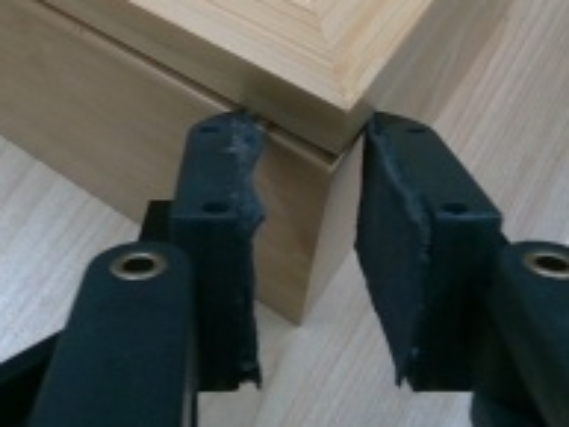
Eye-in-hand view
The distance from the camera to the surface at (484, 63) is 20.8 centimeters.
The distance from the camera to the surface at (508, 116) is 19.9 centimeters.
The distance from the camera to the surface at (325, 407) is 15.5 centimeters.
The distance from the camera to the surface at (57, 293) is 16.5 centimeters.
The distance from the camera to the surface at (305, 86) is 9.3 centimeters.
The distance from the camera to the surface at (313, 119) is 9.3 centimeters.
